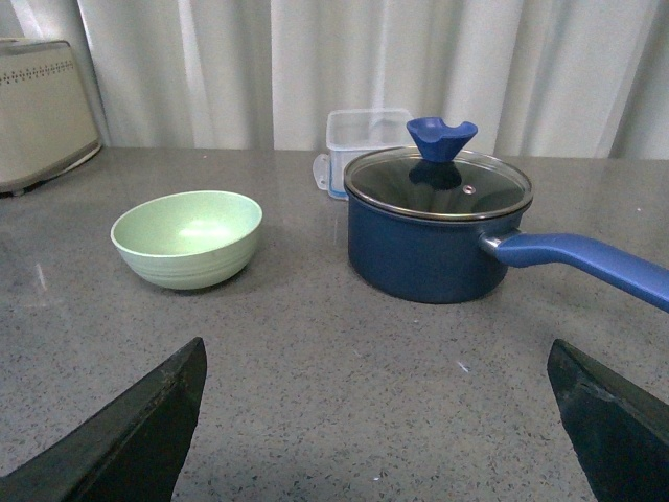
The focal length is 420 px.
The gripper needs to line up with the green bowl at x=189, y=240; what side-to-side move does that take? -> Left: 164 mm
fingertips to the green bowl, forward component along the tool axis only? -> Approximately 316 mm
